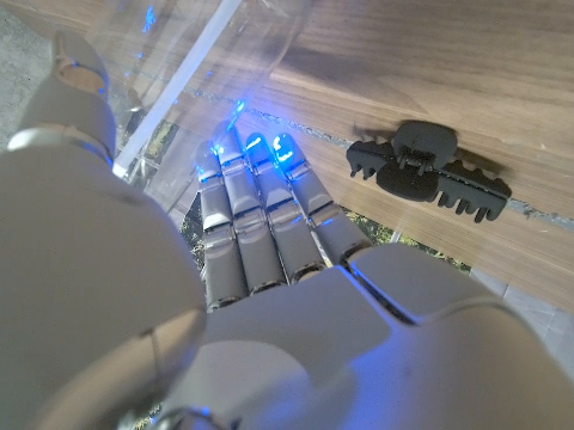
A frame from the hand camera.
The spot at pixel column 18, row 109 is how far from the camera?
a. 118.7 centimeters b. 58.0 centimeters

b. 58.0 centimeters

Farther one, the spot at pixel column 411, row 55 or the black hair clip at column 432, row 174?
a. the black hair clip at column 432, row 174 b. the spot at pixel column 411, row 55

a. the black hair clip at column 432, row 174

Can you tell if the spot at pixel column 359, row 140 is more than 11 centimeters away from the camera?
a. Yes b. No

a. Yes

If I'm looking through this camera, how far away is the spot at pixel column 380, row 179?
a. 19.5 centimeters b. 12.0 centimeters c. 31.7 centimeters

a. 19.5 centimeters

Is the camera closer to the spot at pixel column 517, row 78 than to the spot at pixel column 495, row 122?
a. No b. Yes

b. Yes

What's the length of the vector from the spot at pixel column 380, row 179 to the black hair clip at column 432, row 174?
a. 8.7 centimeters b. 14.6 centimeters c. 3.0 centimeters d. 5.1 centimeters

c. 3.0 centimeters

